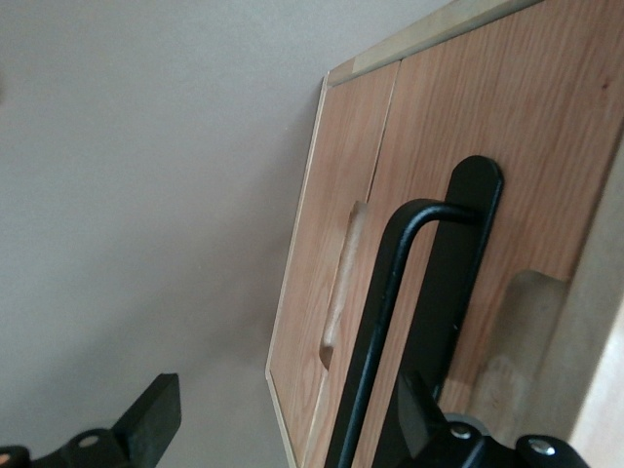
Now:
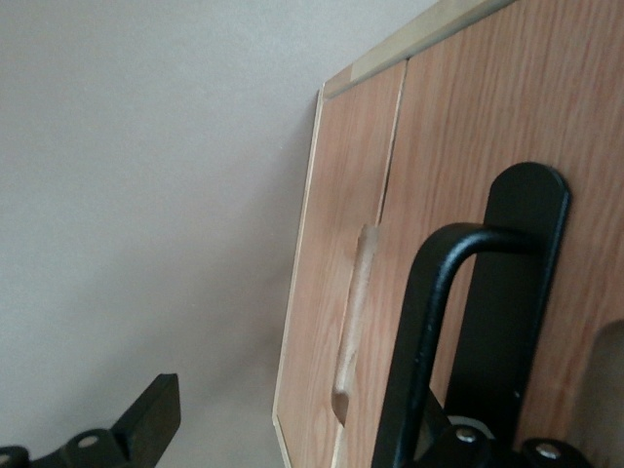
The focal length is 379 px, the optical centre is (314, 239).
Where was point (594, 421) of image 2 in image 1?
[500, 341]
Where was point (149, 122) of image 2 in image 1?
[168, 98]
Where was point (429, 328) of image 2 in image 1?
[393, 273]
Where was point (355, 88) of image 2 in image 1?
[356, 79]
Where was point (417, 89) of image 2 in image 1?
[406, 87]
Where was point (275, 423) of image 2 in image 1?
[268, 377]
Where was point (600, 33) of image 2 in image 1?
[531, 63]
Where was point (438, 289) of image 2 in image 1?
[401, 245]
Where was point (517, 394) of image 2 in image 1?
[455, 327]
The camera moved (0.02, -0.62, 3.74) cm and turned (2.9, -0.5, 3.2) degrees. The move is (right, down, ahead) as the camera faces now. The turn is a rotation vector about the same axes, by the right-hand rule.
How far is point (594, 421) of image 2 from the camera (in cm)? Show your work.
Match in image 1: (500, 341)
Lens distortion: small
Corrected for the turn = (500, 341) rotated by (-2.9, 0.5, -3.2) degrees = (513, 351)
Shift in x = 513 - 594 = -81 px
Pixels from centre = 513 - 314 = 199 px
Depth = (focal length · move right - pixels from centre · move ahead) / shift = (379 · 0.02 - 199 · 3.74) / (-81) = (7.58 - 744.26) / (-81) = -736.68 / (-81) = 9.1 cm
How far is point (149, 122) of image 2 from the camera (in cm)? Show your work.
Match in image 1: (168, 98)
Lens distortion: small
Corrected for the turn = (168, 98) rotated by (-2.9, 0.5, -3.2) degrees = (167, 128)
Shift in x = 167 - 149 = 18 px
Pixels from centre = 167 - 314 = -147 px
Depth = (focal length · move right - pixels from centre · move ahead) / shift = (379 · 0.02 - (-147) · 3.74) / 18 = (7.58 - (-549.78)) / 18 = 557.36 / 18 = 31.0 cm
